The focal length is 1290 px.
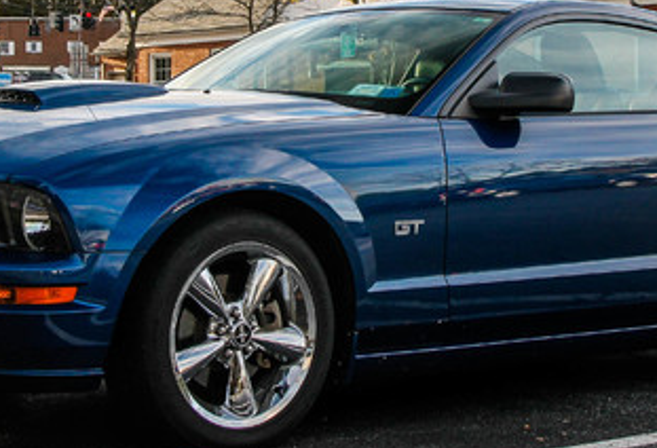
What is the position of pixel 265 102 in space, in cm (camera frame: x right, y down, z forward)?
(-23, -44, 471)

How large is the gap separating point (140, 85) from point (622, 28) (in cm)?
206

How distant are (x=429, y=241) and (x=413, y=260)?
3.7 inches

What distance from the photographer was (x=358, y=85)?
493cm

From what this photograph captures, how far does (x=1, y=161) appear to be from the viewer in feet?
12.9

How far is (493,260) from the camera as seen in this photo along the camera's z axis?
4.67 meters

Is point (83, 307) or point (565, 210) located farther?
point (565, 210)

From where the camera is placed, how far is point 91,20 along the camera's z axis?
52931 millimetres

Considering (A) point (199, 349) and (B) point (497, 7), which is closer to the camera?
(A) point (199, 349)

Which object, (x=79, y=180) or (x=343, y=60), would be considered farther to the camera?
(x=343, y=60)

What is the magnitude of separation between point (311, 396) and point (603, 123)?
167 centimetres

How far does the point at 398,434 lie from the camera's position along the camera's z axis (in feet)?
15.3

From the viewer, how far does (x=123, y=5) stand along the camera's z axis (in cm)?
4370

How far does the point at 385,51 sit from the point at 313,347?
1.37 m

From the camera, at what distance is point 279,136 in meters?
4.29

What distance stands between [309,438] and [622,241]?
147 cm

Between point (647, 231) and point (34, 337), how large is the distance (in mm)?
2502

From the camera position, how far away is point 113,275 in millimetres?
3893

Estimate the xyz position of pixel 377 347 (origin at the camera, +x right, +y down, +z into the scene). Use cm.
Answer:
(17, 42, 447)

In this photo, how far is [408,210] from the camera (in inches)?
175

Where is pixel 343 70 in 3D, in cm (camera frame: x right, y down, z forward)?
(6, -60, 506)
